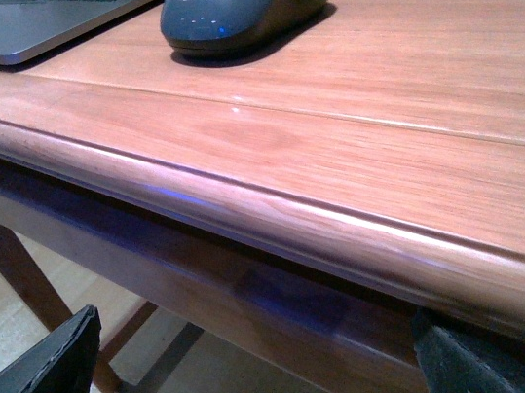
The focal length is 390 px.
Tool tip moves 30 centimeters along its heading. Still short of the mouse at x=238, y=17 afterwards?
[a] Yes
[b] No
b
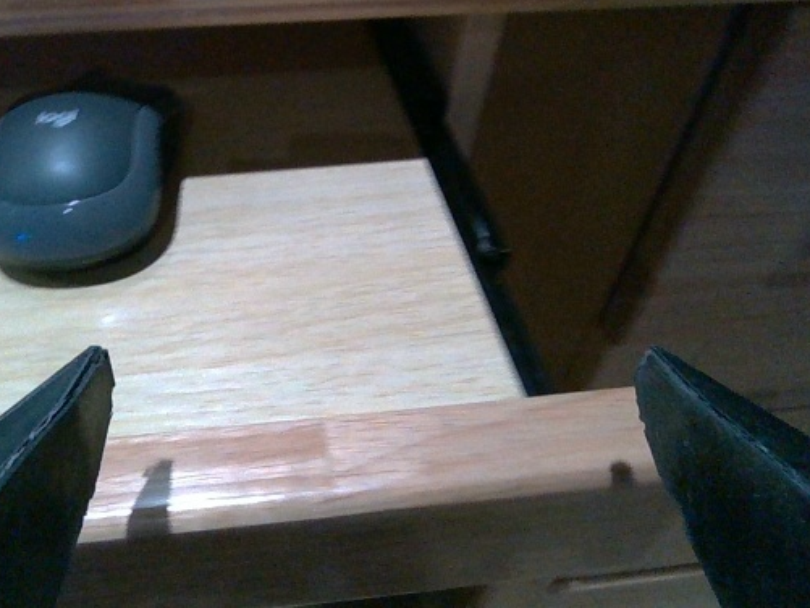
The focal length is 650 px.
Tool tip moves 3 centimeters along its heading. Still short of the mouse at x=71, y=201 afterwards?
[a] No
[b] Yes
b
